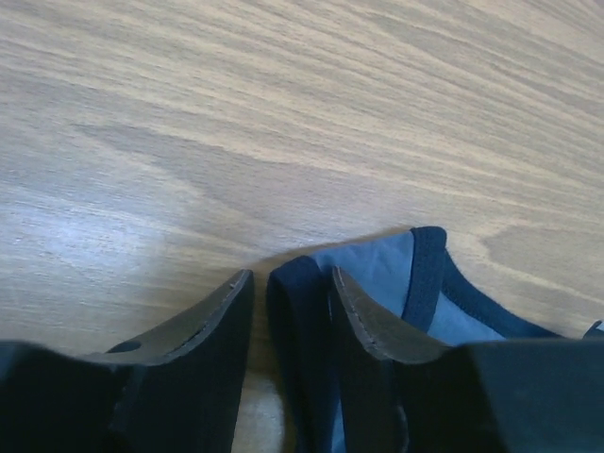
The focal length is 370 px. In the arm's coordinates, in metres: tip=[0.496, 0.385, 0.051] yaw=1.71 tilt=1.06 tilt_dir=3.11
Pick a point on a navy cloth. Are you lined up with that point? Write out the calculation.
Navy cloth: at (408, 271)
Spot straight below the gripper: (290, 277)
Error right in the picture ≈ 0.056 m
Error up in the picture ≈ 0.003 m
Picture right, in the arm's axes = (cos(yaw), sin(yaw)) = (cos(1.71), sin(1.71)) = (-0.139, 0.990)
Picture up, in the arm's axes = (-sin(yaw), cos(yaw)) = (-0.990, -0.139)
Move = error right * picture right + error up * picture up = 0.056 * (-0.139, 0.990) + 0.003 * (-0.990, -0.139) = (-0.011, 0.055) m
Target = tip + move = (0.496, 0.385) + (-0.011, 0.055) = (0.485, 0.440) m
Distance to move = sqrt((-0.011)^2 + 0.055^2) = 0.056 m
Lined up (within 0.02 m)? 0.056 >= 0.02, so no
